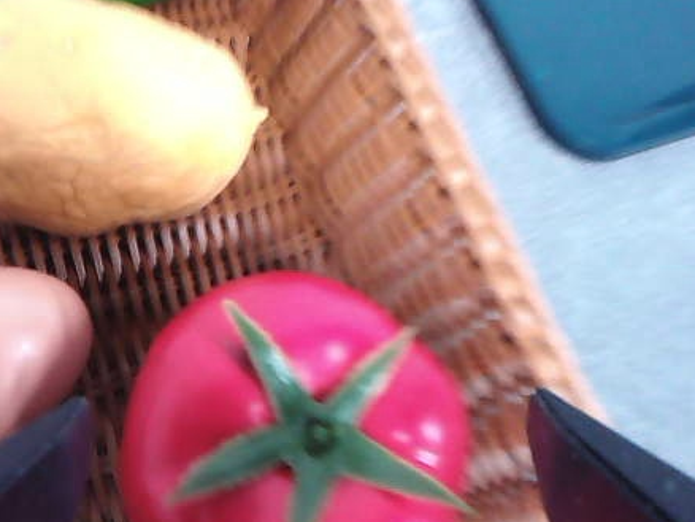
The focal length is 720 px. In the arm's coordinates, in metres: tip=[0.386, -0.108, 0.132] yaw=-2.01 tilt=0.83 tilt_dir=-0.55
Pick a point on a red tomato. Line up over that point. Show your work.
Red tomato: at (297, 446)
Going straight down, the gripper lands at: (307, 438)
Offset right in the picture ≈ -0.002 m
Offset up in the picture ≈ -0.001 m
Picture right, in the arm's axes = (cos(yaw), sin(yaw)) = (cos(-2.01), sin(-2.01)) = (-0.425, -0.905)
Picture up, in the arm's axes = (-sin(yaw), cos(yaw)) = (0.905, -0.425)
Move = offset right * picture right + offset up * picture up = -0.002 * (-0.425, -0.905) + (-0.001) * (0.905, -0.425) = (0.000, 0.002) m
Goal = tip + move = (0.386, -0.108) + (0.000, 0.002) = (0.386, -0.106) m
Distance to move = sqrt(0.000^2 + 0.002^2) = 0.002 m
Lined up before the move (within 0.02 m)? 0.002 < 0.02, so yes
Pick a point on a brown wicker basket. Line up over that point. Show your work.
Brown wicker basket: at (403, 161)
Going straight down, the gripper lands at: (307, 438)
Offset right in the picture ≈ 0.030 m
Offset up in the picture ≈ 0.082 m
Picture right, in the arm's axes = (cos(yaw), sin(yaw)) = (cos(-2.01), sin(-2.01)) = (-0.425, -0.905)
Picture up, in the arm's axes = (-sin(yaw), cos(yaw)) = (0.905, -0.425)
Move = offset right * picture right + offset up * picture up = 0.030 * (-0.425, -0.905) + 0.082 * (0.905, -0.425) = (0.061, -0.062) m
Goal = tip + move = (0.386, -0.108) + (0.061, -0.062) = (0.447, -0.170) m
Distance to move = sqrt(0.061^2 + (-0.062)^2) = 0.087 m
Lined up before the move (within 0.02 m)? 0.087 >= 0.02, so no
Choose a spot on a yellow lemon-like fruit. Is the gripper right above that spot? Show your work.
Yellow lemon-like fruit: at (62, 105)
Going straight down, the gripper lands at: (307, 438)
Offset right in the picture ≈ -0.059 m
Offset up in the picture ≈ 0.082 m
Picture right, in the arm's axes = (cos(yaw), sin(yaw)) = (cos(-2.01), sin(-2.01)) = (-0.425, -0.905)
Picture up, in the arm's axes = (-sin(yaw), cos(yaw)) = (0.905, -0.425)
Move = offset right * picture right + offset up * picture up = -0.059 * (-0.425, -0.905) + 0.082 * (0.905, -0.425) = (0.099, 0.019) m
Goal = tip + move = (0.386, -0.108) + (0.099, 0.019) = (0.485, -0.089) m
Distance to move = sqrt(0.099^2 + 0.019^2) = 0.101 m
Lined up (within 0.02 m)? 0.101 >= 0.02, so no
